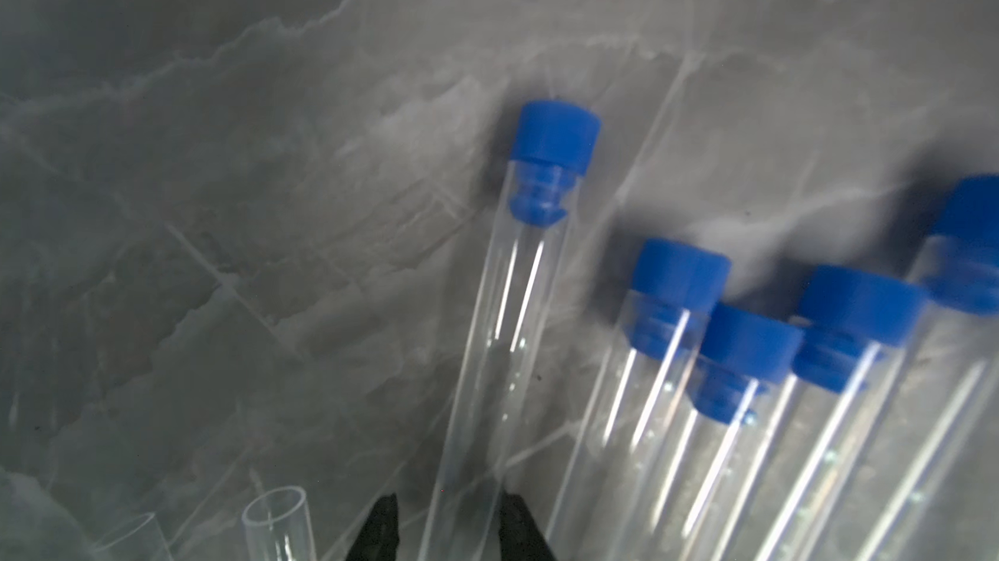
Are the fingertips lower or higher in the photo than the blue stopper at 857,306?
lower
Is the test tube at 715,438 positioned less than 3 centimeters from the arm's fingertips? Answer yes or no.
no
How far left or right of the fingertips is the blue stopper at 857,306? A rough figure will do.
7 centimeters to the right
